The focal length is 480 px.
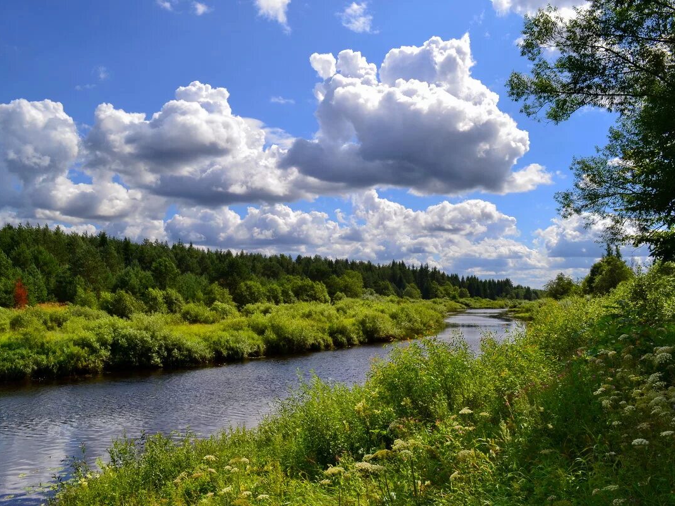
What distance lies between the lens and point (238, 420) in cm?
1752

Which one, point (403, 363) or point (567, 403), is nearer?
point (567, 403)

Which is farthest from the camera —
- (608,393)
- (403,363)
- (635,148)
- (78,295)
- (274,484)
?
(78,295)

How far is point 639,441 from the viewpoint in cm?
424

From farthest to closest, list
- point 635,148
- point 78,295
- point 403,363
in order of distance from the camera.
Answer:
point 78,295 > point 403,363 > point 635,148

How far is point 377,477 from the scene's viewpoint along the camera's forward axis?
7.29m

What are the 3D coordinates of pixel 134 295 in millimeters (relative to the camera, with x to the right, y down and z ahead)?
(-24566, 5093, 57216)

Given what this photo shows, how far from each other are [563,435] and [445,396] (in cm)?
378

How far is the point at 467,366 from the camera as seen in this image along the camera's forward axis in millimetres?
11116

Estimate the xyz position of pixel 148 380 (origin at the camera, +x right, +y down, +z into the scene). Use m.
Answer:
(-10.43, 7.03, 26.10)

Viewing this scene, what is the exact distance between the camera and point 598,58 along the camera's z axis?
924cm

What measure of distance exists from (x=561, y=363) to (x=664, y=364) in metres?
4.23

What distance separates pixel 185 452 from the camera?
10.5 meters

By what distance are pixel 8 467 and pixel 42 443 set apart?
2090mm

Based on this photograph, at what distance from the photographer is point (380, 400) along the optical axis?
423 inches

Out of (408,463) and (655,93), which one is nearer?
(408,463)

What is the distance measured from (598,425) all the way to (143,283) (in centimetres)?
6302

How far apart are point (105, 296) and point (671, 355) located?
4823 cm

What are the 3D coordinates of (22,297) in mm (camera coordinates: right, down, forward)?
(-34057, 4827, 50877)

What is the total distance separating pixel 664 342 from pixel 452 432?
3948 mm

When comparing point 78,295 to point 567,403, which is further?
point 78,295

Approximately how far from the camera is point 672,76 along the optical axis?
8278 millimetres

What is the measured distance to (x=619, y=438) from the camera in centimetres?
551
